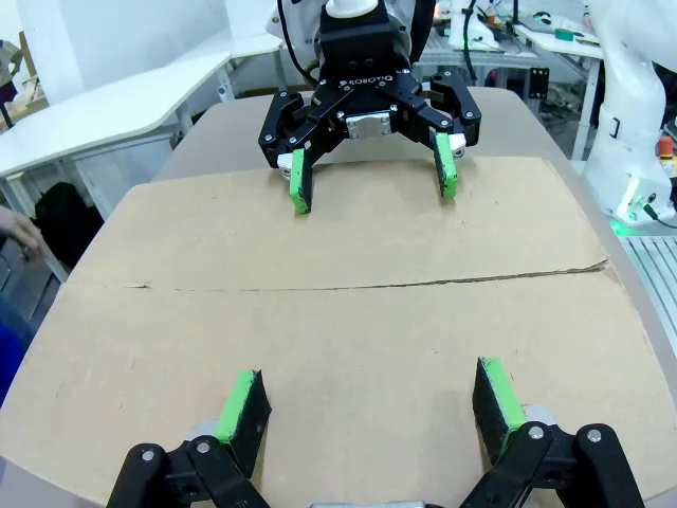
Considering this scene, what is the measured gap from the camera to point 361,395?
145 mm

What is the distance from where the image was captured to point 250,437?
0.115 m

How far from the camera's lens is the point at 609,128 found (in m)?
0.481

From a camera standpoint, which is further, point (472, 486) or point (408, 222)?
point (408, 222)

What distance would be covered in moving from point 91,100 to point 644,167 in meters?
1.458

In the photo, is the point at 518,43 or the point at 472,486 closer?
the point at 472,486

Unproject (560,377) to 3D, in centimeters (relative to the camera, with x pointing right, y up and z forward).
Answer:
(9.1, -4.8, 13.4)

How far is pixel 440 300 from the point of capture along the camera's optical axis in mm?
175

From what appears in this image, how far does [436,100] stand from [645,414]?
24.6 cm

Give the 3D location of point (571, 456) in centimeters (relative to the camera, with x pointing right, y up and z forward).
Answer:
(6.4, -5.4, 8.2)

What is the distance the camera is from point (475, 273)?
0.603 feet

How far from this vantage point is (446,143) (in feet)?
0.741

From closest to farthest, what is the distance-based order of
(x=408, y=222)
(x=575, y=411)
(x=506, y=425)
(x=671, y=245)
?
(x=506, y=425), (x=575, y=411), (x=408, y=222), (x=671, y=245)

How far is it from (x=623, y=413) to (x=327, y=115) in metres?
0.244

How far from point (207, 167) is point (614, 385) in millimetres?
520

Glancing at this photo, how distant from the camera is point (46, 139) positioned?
31.86 inches

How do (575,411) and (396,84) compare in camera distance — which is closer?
(575,411)

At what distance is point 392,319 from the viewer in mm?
171

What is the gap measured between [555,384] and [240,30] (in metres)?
2.026

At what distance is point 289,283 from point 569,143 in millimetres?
2464

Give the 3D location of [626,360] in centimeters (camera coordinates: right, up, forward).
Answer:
(12.7, -4.4, 13.2)

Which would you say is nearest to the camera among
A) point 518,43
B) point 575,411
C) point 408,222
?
point 575,411

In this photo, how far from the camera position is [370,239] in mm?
212
